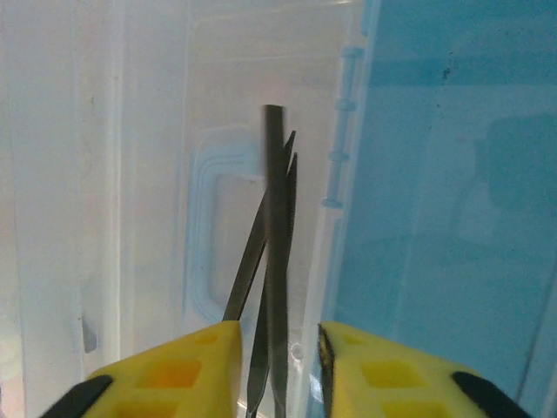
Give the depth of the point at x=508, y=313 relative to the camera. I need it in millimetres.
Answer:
In camera coordinates, the point at x=508, y=313 has a depth of 140 mm.
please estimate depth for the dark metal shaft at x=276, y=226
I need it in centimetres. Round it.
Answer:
The dark metal shaft at x=276, y=226 lies at roughly 10 cm from the camera.
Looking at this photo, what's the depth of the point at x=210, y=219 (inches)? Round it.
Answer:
The distance from the camera to the point at x=210, y=219 is 9 in.
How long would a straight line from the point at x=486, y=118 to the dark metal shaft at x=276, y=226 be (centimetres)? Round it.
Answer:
The real-world distance between the point at x=486, y=118 and the dark metal shaft at x=276, y=226 is approximately 10 cm.
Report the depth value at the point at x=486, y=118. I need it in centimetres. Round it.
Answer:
In this image, the depth of the point at x=486, y=118 is roughly 14 cm.
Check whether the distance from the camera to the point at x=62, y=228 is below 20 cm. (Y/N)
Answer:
N.
